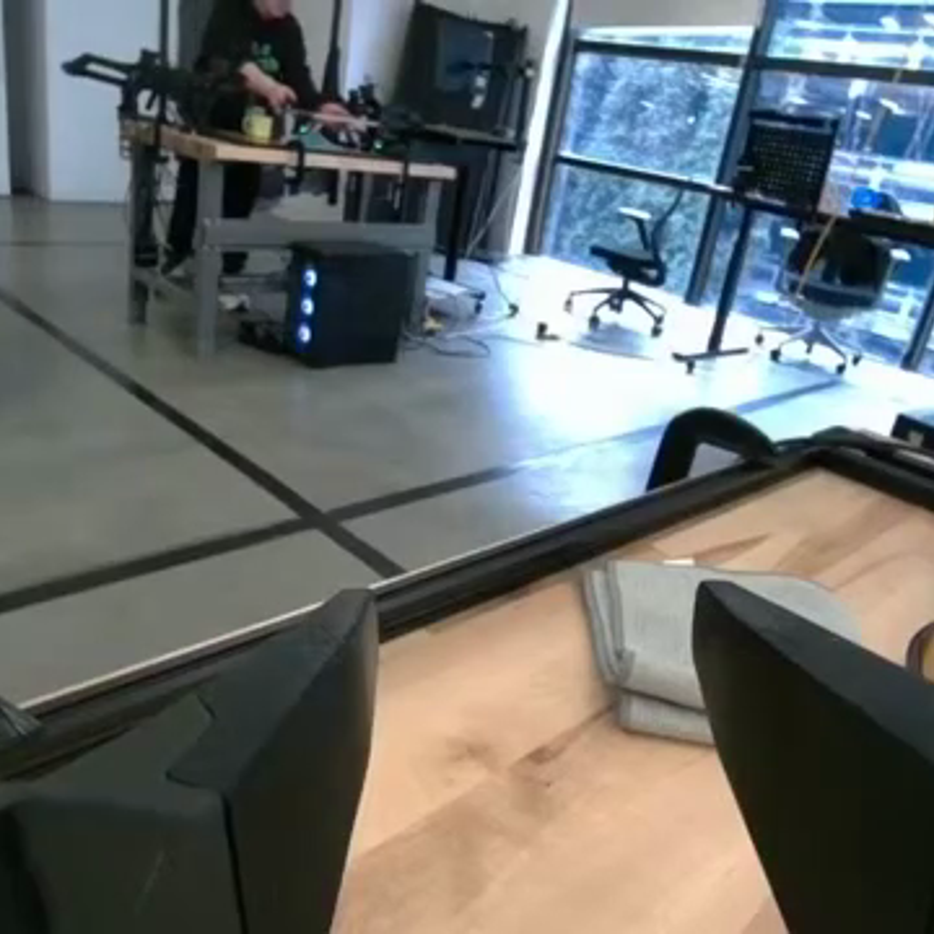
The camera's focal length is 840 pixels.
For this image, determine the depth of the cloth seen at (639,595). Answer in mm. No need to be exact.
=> 471 mm
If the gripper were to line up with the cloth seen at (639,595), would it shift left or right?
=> right
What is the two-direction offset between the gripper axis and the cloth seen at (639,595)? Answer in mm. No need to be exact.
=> right 92 mm, then down 169 mm
